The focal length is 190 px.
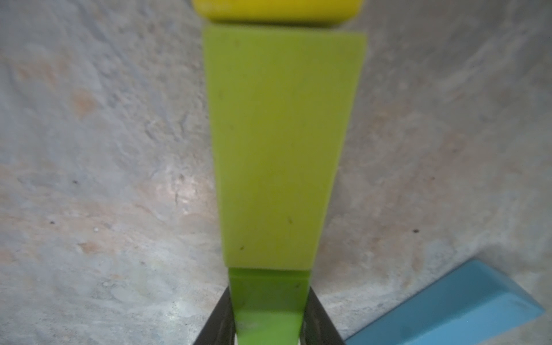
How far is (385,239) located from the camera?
7.9 cm

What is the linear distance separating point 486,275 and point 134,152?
13.9cm

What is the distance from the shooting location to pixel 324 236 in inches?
3.08

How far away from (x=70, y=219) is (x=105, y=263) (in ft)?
0.08

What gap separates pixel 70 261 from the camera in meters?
0.09

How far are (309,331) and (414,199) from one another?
0.06m

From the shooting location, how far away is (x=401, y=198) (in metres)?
0.07

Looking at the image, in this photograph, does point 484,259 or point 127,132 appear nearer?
point 127,132

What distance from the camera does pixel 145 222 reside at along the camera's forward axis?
0.250 ft

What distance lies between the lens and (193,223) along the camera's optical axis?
0.08m

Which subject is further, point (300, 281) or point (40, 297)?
point (40, 297)

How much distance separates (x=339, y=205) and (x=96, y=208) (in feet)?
0.30

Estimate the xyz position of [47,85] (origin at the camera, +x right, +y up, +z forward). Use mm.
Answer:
(-60, 25, 53)

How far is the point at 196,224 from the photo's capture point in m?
0.08

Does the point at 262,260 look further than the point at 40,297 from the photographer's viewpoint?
No

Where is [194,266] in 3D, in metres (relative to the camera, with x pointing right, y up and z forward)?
(-0.034, -0.036, 0.089)

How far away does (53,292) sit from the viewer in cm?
10.1

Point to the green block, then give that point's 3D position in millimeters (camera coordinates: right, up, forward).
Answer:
(269, 308), at (1, -46, 76)
